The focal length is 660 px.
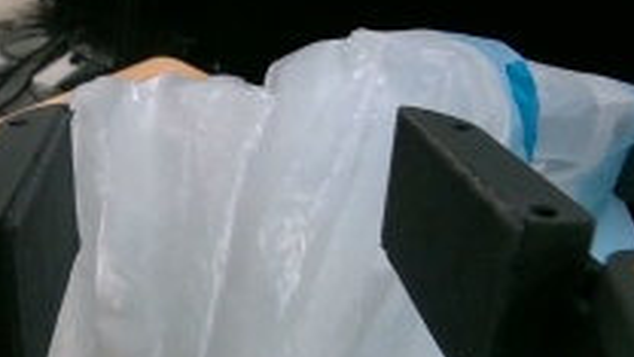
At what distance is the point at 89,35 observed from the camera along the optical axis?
6.395ft

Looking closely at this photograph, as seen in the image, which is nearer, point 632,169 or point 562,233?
point 562,233

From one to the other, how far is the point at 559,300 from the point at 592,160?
0.632 feet

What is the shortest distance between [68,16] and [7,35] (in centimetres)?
22.6

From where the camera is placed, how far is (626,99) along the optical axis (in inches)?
10.08

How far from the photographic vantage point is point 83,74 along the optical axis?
184.3 centimetres

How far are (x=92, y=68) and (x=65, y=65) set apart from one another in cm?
8.6

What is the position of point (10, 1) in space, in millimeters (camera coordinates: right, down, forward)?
(-1086, -634, 2195)

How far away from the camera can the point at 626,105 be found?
0.838ft

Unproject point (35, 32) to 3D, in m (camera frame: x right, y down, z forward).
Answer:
(-0.921, -0.483, 2.039)

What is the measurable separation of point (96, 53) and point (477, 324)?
2013 mm

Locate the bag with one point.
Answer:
(236, 270)

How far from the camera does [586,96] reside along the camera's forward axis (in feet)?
0.834

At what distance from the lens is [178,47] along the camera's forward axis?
181.8cm

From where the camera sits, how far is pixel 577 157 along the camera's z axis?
0.852 ft

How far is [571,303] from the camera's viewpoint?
3.20 inches
